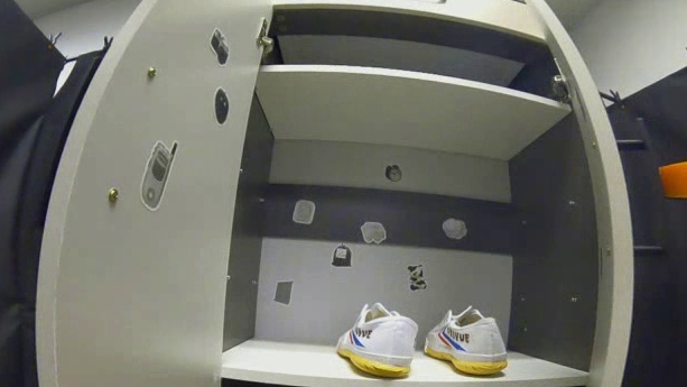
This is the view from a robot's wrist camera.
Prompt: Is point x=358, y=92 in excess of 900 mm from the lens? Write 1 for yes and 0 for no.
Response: 0

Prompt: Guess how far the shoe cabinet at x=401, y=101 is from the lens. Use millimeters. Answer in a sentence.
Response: That's 573 mm.

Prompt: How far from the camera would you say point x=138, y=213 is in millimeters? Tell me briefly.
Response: 200 mm from the camera.

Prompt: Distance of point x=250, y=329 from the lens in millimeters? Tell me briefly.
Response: Approximately 574 mm.

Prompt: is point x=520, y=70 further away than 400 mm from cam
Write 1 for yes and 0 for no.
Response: 1

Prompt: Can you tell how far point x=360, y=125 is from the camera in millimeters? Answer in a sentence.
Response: I'd estimate 665 mm.

